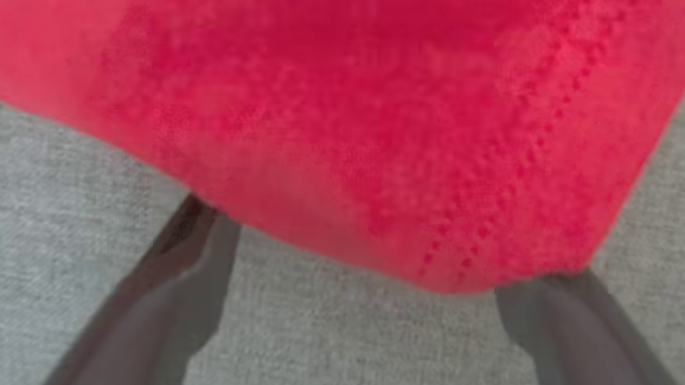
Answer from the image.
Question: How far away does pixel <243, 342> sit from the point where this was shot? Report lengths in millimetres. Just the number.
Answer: 108

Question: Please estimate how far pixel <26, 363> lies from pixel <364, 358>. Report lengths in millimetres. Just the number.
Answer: 62

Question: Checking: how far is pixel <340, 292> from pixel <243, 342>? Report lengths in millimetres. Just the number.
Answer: 20

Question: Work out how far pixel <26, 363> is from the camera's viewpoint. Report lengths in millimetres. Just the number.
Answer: 113

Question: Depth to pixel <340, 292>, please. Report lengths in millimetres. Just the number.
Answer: 103

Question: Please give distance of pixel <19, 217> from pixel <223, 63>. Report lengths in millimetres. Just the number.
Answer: 50

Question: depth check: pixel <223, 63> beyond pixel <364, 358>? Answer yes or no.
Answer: no

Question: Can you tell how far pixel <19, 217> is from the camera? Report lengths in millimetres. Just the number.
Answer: 105

